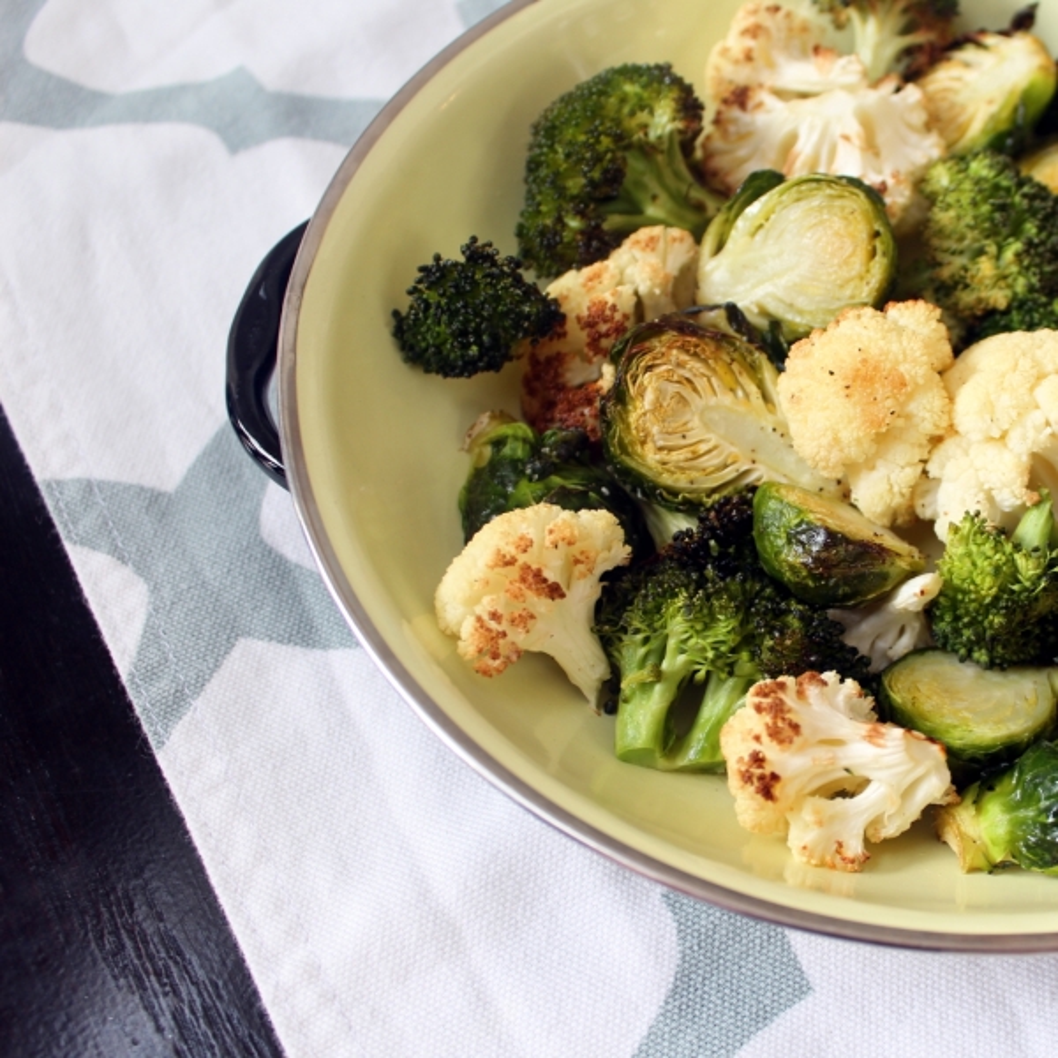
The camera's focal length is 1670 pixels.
[request] The roasted cauliflower floret at pixel (827,140) — depth, in cm? Roughly is fine. Say it as you would aloud.
[reply] thirty-six centimetres
[request] Not the pixel distance, the real one: how far is the blue bowl handle at pixel (260,355) from the spot at (418,11), in cm? Roughly is fine. Say it as you would aloud.
[reply] fifteen centimetres
[request] Could you estimate how far the roasted broccoli floret at pixel (706,639) is from the camera, in cm? Roughly is fine. Say it as you would aloud.
[reply] thirty centimetres
[request] depth from camera for the blue bowl handle
Use cm. Roughly is fine. Say it as you would aloud.
[reply] thirty-three centimetres
[request] Are the camera and the halved brussels sprout at pixel (695,417) separated by more than 20 centimetres? (yes/no)
[reply] yes
[request] How far back from the lens is the spot at (99,602), in cm? Roughly is fine. Say it as you would aloud.
[reply] thirty-six centimetres
[request] Compute the depth of the spot at (402,457) in camera coordinates. Use cm. Roughly is fine. Say it as you would aloud.
[reply] thirty-two centimetres
